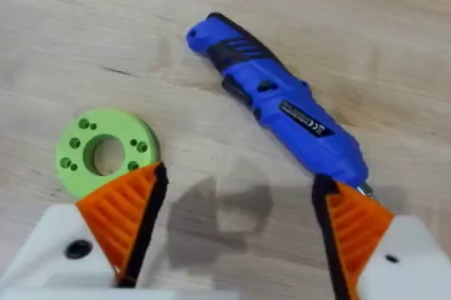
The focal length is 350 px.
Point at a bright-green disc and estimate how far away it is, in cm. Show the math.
Location: (102, 123)
Edges: (56, 167), (145, 125)
Span in pixels = √((145 − 56)² + (167 − 125)²) = 98 px
Physical span ≈ 8.6 cm
Distance = focal length × physical span ÷ span in pixels = 350 × 8.6 ÷ 98 = 30.7 cm
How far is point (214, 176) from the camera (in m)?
0.32
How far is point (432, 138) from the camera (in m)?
0.33
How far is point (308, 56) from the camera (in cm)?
34.1
